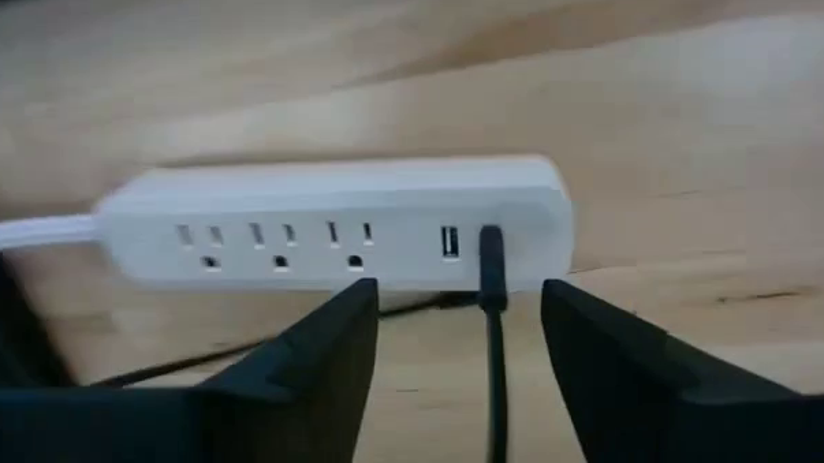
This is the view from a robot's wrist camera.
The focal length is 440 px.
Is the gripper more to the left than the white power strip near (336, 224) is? nope
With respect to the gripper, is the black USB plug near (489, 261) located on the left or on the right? The answer is right.
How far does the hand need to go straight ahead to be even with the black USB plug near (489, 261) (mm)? Still 35 millimetres.
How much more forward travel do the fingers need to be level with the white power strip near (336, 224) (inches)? The white power strip near (336, 224) is 2.3 inches ahead.
